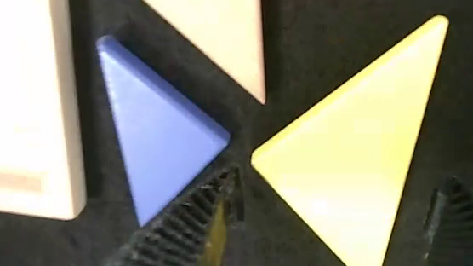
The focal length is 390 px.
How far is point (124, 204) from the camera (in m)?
0.140
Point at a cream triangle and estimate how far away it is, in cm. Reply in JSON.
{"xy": [217, 23], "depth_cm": 10.7}
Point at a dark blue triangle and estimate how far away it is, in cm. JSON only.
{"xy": [157, 134], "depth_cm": 12.2}
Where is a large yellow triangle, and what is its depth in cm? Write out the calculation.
Position in the image: (357, 159)
Opposite edges: (292, 122), (412, 155)
Apparent span = √((412 - 292)² + (155 - 122)²) = 124 px
Real span ≈ 4.0 cm
Distance from the camera = focal length · real span / apparent span = 390 · 4.0 / 124 = 12.6 cm
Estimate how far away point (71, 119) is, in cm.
12.5
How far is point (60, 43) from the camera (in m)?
0.113
